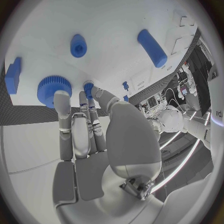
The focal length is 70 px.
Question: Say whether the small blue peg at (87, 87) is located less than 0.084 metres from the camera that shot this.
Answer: no

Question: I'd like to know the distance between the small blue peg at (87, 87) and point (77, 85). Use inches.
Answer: roughly 0.8 inches

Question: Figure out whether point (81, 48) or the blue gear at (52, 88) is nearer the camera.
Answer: point (81, 48)

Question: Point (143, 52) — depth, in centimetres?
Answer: roughly 9.3 centimetres

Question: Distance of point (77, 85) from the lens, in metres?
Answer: roughly 0.106 metres

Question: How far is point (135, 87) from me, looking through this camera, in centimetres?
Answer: roughly 22.9 centimetres

